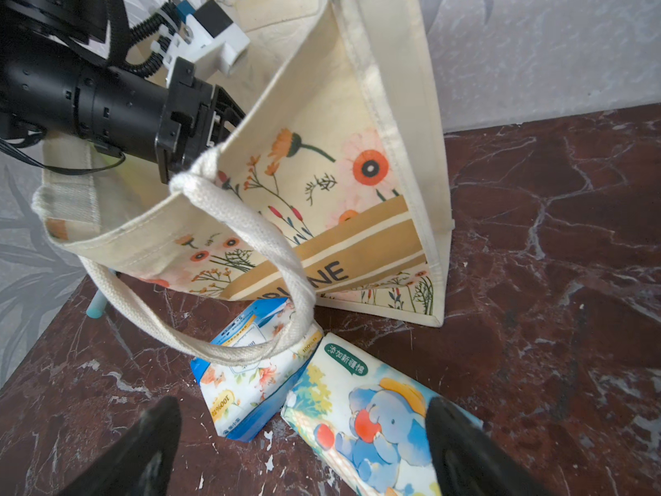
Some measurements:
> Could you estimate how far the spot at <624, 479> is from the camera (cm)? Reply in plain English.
The camera is separated from the spot at <624, 479> by 22.4 centimetres.
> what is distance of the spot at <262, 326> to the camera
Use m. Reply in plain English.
Looking through the camera, the spot at <262, 326> is about 0.295 metres away.
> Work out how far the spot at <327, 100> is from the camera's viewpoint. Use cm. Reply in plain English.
Measured from the camera, the spot at <327, 100> is 14.8 centimetres away.
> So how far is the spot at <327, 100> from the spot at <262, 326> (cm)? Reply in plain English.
The 3D distance between the spot at <327, 100> and the spot at <262, 326> comes to 22.4 centimetres.
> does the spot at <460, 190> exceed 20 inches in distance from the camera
Nope.
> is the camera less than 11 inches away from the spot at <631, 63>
Nope.
